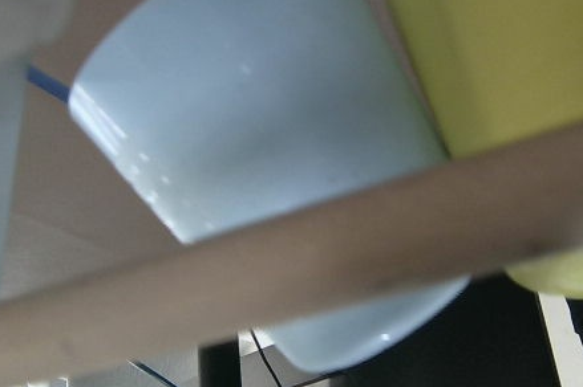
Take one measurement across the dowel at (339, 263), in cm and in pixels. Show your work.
Real size ≈ 1.1 cm
Edge pixels: (321, 204), (351, 302)
Size in the image = √((351 - 321)² + (302 - 204)²) = 102 px
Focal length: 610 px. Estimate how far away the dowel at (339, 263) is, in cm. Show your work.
Depth = focal length · real size / size in the image = 610 · 1.1 / 102 = 6.6 cm
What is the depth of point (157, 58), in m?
0.118
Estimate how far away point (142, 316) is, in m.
0.076
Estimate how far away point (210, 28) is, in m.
0.117
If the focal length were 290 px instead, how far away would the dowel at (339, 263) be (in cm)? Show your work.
Depth = focal length · real size / size in the image = 290 · 1.1 / 102 = 3.1 cm
